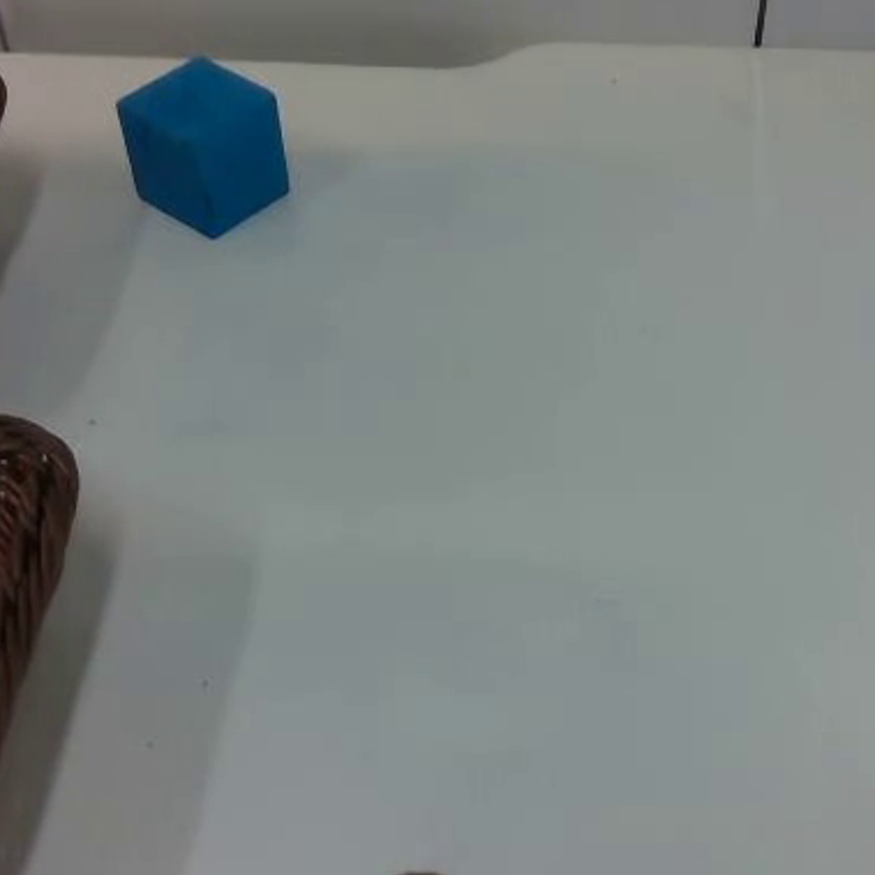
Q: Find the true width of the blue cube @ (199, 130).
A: 7.3 centimeters
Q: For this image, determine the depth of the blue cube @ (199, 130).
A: 59.3 centimeters
